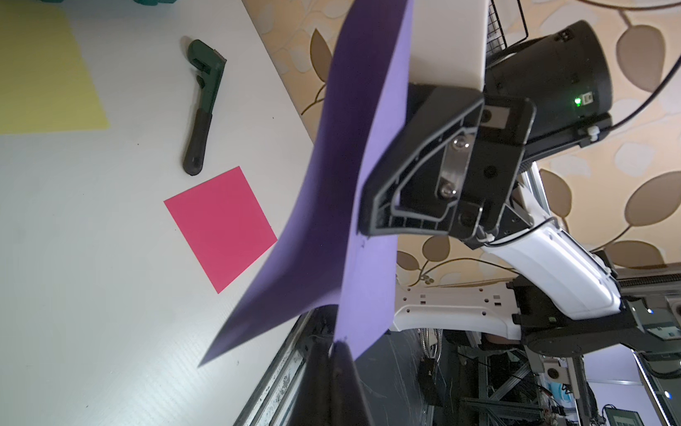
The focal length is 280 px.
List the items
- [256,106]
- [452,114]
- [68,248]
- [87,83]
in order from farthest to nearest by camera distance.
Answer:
1. [256,106]
2. [87,83]
3. [68,248]
4. [452,114]

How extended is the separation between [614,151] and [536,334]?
1.280 ft

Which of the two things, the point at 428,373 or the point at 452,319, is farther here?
the point at 428,373

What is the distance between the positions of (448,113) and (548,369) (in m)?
0.486

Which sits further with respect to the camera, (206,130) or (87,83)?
(206,130)

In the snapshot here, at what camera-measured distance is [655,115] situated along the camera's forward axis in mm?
488

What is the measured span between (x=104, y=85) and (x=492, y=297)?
60.2 cm

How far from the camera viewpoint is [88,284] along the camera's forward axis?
290 mm

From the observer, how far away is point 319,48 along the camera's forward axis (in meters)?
0.655

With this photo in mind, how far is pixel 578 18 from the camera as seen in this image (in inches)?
18.34

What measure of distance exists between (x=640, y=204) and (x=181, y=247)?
2.682ft

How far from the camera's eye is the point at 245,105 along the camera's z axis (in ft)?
1.724

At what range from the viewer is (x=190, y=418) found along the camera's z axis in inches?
13.55

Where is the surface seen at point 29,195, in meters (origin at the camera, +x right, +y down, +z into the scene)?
(-0.313, -0.017, 0.265)

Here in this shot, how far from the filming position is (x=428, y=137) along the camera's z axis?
0.373ft

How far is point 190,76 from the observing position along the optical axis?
0.442m

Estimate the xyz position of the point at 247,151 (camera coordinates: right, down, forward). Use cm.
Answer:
(-17.5, -10.8, 50.5)
